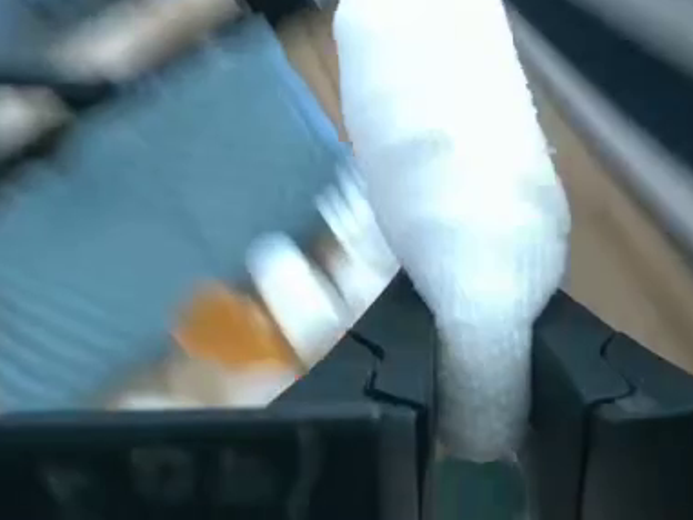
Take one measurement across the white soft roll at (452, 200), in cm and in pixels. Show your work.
Actual span ≈ 2.9 cm
Endpoints: (380, 223), (553, 169)
Apparent span = √((553 − 380)² + (223 − 169)²) = 181 px
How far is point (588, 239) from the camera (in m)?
0.35
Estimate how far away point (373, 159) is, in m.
0.09
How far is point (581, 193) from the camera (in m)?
0.36
